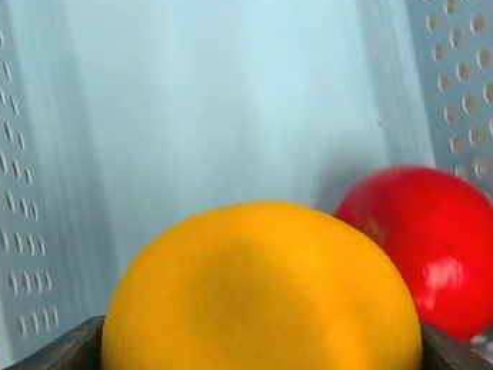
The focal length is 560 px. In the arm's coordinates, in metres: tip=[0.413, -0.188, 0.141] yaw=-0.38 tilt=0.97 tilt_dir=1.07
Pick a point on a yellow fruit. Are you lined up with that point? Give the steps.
Yellow fruit: at (262, 349)
Where the gripper would land if lowered straight down: (256, 333)
Error right in the image ≈ -0.006 m
Error up in the image ≈ -0.001 m
Image right, in the arm's axes = (cos(yaw), sin(yaw)) = (cos(-0.38), sin(-0.38)) = (0.929, -0.371)
Image up, in the arm's axes = (-sin(yaw), cos(yaw)) = (0.371, 0.929)
Move = error right · image right + error up · image up = -0.006 · (0.929, -0.371) + (-0.001) · (0.371, 0.929) = (-0.006, 0.001) m
Goal = tip + move = (0.413, -0.188) + (-0.006, 0.001) = (0.407, -0.187) m
Length of the move = √((-0.006)² + 0.001²) = 0.006 m
Lined up (within 0.02 m)? 0.006 < 0.02, so yes
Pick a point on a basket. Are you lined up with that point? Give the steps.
Basket: at (139, 77)
Where the gripper would land if lowered straight down: (256, 333)
Error right in the image ≈ -0.037 m
Error up in the image ≈ 0.114 m
Image right, in the arm's axes = (cos(yaw), sin(yaw)) = (cos(-0.38), sin(-0.38)) = (0.929, -0.371)
Image up, in the arm's axes = (-sin(yaw), cos(yaw)) = (0.371, 0.929)
Move = error right · image right + error up · image up = -0.037 · (0.929, -0.371) + 0.114 · (0.371, 0.929) = (0.008, 0.120) m
Goal = tip + move = (0.413, -0.188) + (0.008, 0.120) = (0.421, -0.068) m
Length of the move = √(0.008² + 0.120²) = 0.120 m
Lined up (within 0.02 m)? 0.120 ≥ 0.02, so no
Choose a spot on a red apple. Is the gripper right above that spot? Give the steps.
Red apple: at (443, 235)
Where the gripper would land if lowered straight down: (256, 333)
Error right in the image ≈ 0.079 m
Error up in the image ≈ 0.036 m
Image right, in the arm's axes = (cos(yaw), sin(yaw)) = (cos(-0.38), sin(-0.38)) = (0.929, -0.371)
Image up, in the arm's axes = (-sin(yaw), cos(yaw)) = (0.371, 0.929)
Move = error right · image right + error up · image up = 0.079 · (0.929, -0.371) + 0.036 · (0.371, 0.929) = (0.087, 0.004) m
Goal = tip + move = (0.413, -0.188) + (0.087, 0.004) = (0.500, -0.184) m
Length of the move = √(0.087² + 0.004²) = 0.087 m
Lined up (within 0.02 m)? 0.087 ≥ 0.02, so no
